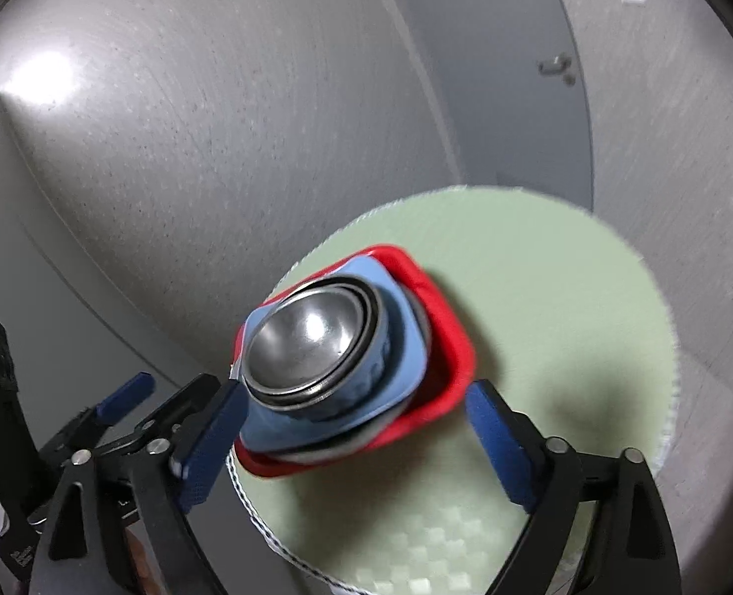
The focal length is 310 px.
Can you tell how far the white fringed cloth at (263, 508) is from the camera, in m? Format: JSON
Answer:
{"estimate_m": 0.246}
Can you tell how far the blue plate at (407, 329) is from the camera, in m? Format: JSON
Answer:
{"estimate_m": 0.234}
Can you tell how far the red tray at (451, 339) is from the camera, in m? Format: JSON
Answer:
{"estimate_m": 0.225}
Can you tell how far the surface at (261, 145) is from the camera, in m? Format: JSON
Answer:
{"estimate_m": 1.149}
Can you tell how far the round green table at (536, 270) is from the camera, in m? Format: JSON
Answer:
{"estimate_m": 0.323}
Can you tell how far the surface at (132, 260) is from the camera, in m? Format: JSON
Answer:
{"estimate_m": 1.072}
